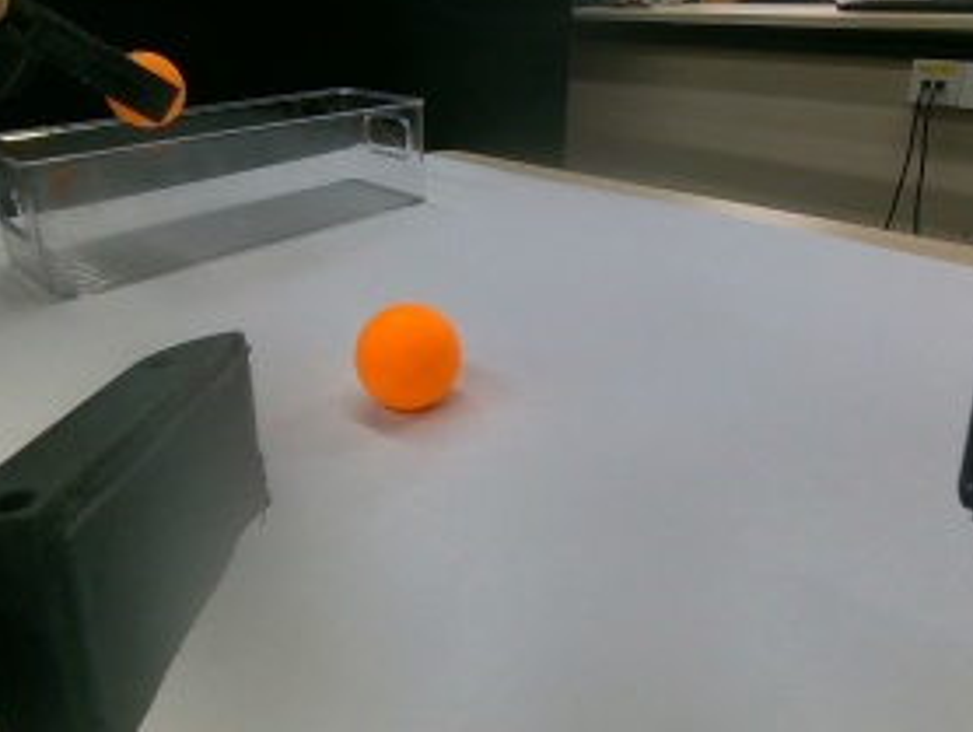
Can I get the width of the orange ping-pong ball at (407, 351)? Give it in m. About 0.038 meters
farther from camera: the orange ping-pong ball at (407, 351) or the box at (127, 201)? The box
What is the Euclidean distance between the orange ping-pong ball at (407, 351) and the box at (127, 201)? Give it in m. About 0.221 meters
